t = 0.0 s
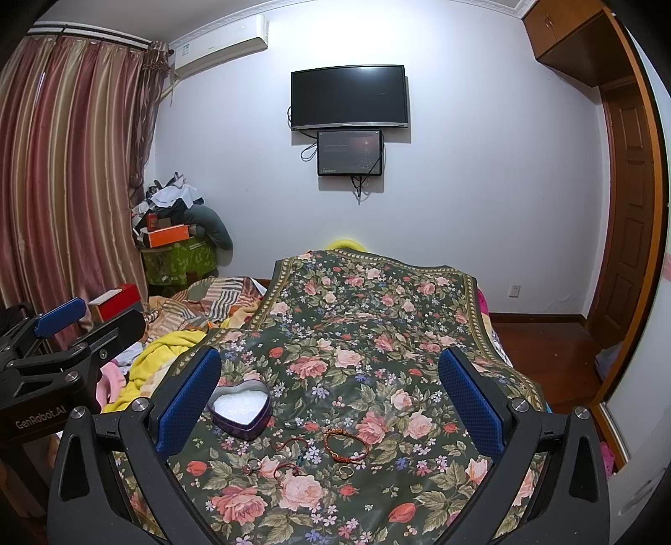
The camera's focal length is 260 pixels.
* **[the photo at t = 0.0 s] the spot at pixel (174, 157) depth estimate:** 172.7 cm
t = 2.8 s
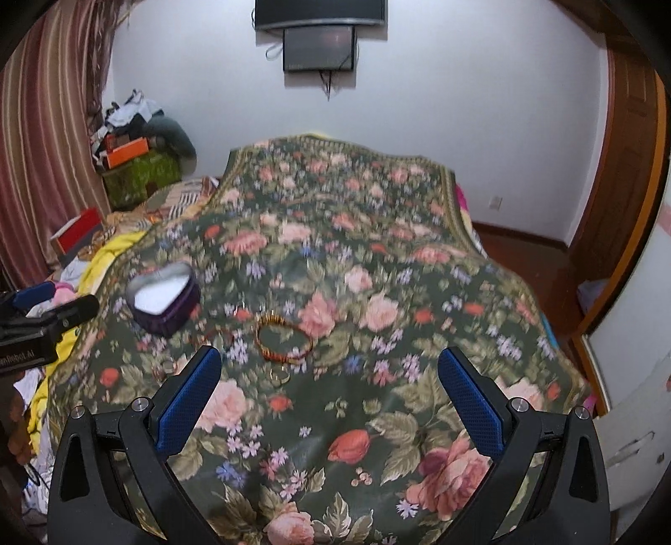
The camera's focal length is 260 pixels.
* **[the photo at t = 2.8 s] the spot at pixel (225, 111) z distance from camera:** 132.7 cm
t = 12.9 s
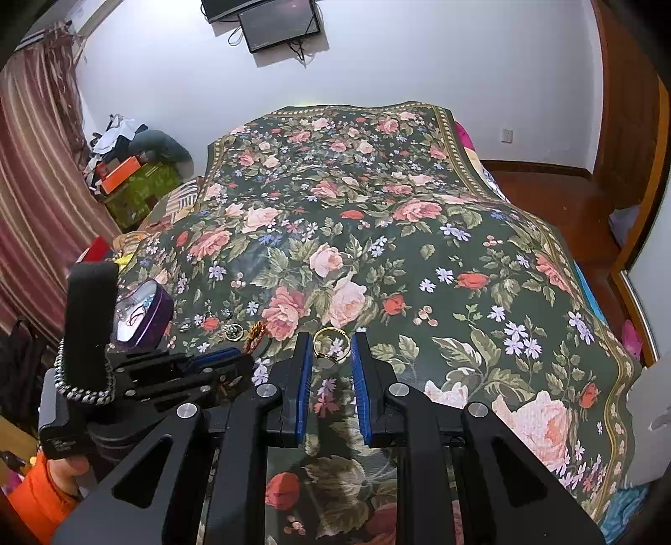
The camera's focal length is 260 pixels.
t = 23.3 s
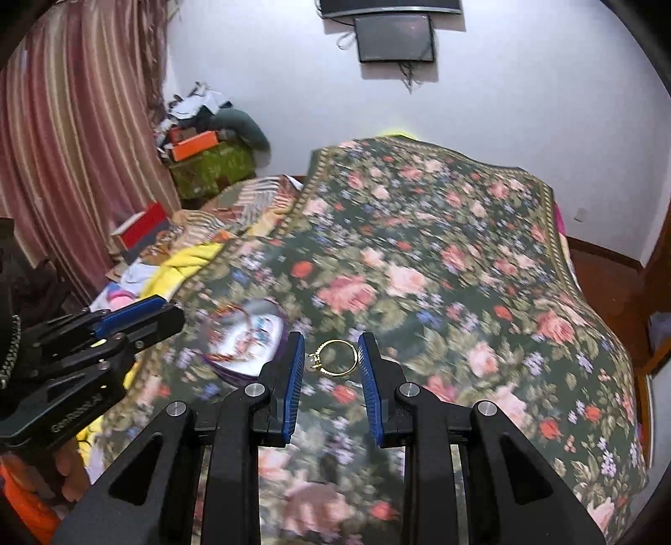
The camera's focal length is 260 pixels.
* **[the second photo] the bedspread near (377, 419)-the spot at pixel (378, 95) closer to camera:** The bedspread near (377, 419)
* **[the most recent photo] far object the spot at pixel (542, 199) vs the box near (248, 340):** The spot at pixel (542, 199)
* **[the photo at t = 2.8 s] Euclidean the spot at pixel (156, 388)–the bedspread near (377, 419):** 20.4 cm
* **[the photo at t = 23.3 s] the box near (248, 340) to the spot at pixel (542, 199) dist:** 81.4 cm
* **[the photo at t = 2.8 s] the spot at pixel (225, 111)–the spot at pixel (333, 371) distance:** 172.8 cm
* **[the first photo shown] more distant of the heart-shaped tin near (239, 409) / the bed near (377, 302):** The bed
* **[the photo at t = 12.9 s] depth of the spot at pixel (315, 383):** 15.2 cm
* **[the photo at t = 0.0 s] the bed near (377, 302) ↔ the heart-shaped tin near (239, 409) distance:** 56.3 cm
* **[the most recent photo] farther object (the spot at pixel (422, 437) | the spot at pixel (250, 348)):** The spot at pixel (250, 348)
